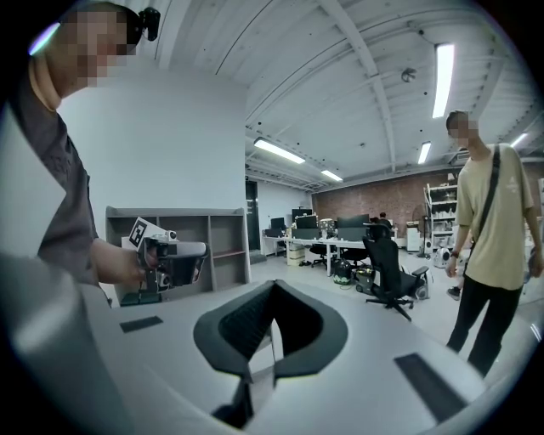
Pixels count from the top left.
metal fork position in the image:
Metal fork not found
point (372,195) depth value:
406 centimetres
